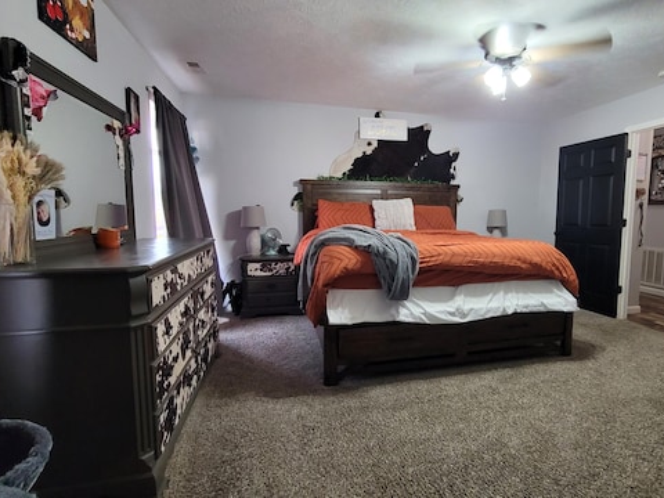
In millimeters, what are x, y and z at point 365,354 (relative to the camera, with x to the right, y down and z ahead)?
(230, 679, 2294)

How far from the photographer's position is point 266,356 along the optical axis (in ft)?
9.21

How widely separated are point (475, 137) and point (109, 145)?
13.3 feet

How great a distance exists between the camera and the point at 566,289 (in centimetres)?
246

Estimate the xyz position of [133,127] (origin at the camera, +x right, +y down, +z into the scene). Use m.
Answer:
(-1.26, -0.78, 2.49)

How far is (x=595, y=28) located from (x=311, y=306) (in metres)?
2.57

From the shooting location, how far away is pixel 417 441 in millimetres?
1663

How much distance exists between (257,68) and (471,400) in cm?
305

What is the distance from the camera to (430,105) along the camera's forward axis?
160 inches

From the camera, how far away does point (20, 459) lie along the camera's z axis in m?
0.72

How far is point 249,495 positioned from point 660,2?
3.23 meters

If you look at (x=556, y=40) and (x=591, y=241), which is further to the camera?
(x=591, y=241)

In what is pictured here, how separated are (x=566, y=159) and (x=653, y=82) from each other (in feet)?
3.99

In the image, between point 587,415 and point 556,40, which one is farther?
point 556,40

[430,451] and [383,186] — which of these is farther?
[383,186]

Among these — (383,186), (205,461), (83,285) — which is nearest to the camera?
(83,285)

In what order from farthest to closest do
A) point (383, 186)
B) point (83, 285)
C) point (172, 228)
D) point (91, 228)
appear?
point (383, 186), point (172, 228), point (91, 228), point (83, 285)

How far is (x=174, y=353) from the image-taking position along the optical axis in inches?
69.1

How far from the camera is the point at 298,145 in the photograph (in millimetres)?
4262

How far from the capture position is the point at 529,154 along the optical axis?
471cm

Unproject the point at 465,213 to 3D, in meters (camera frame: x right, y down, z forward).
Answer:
(1.83, -0.48, 4.68)

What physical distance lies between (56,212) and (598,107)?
491 centimetres

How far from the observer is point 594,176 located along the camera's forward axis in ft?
12.2
